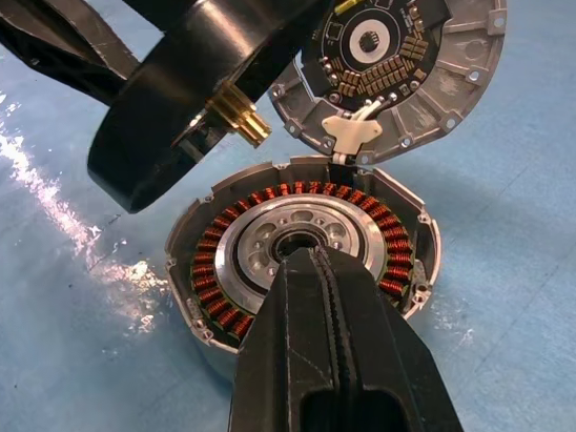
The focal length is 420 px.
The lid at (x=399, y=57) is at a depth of 0.163 m.
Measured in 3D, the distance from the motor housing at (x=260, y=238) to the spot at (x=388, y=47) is 0.090 m.
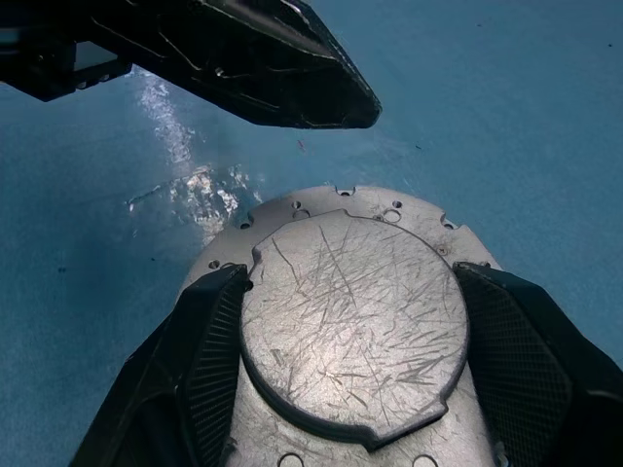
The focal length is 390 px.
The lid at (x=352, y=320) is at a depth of 0.088 m.
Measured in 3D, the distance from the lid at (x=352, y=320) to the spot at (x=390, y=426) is 0.023 m.
